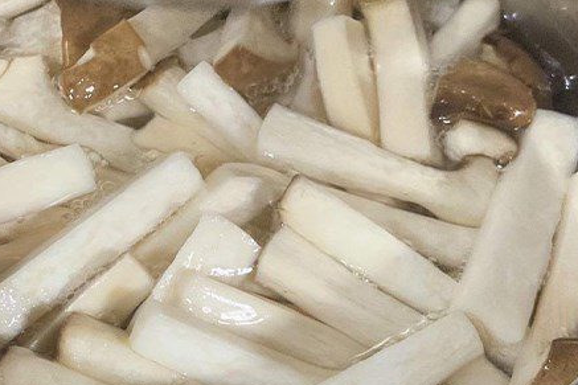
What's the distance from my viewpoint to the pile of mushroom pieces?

327 millimetres

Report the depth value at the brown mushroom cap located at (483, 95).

359 millimetres

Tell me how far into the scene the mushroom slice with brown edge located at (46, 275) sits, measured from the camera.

321 millimetres

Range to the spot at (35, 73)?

361 millimetres

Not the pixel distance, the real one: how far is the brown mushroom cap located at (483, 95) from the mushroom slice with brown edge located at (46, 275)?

106 millimetres

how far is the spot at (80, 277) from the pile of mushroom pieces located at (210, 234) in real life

27 millimetres

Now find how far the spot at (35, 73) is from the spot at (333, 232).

78 millimetres

